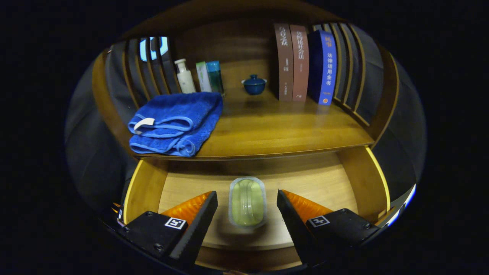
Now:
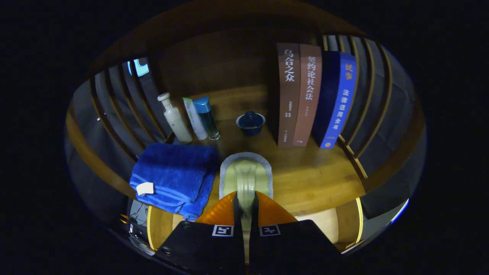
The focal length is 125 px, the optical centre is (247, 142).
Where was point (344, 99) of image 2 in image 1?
[330, 60]
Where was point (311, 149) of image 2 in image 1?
[310, 104]
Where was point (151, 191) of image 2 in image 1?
[150, 124]
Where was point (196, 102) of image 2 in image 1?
[208, 63]
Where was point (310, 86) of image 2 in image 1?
[301, 50]
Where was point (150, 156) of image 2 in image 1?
[158, 101]
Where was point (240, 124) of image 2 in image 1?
[245, 83]
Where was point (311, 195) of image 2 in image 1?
[318, 132]
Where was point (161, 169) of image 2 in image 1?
[166, 108]
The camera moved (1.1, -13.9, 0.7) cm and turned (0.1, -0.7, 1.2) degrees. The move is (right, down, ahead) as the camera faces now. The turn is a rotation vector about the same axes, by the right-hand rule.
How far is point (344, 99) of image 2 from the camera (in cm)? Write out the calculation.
Same point in image 1: (330, 60)
Lens distortion: too large to triangulate
Depth by eye ≈ 16.9 cm
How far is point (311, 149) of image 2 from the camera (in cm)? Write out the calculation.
Same point in image 1: (310, 104)
Lens distortion: too large to triangulate
Depth by eye ≈ 28.2 cm
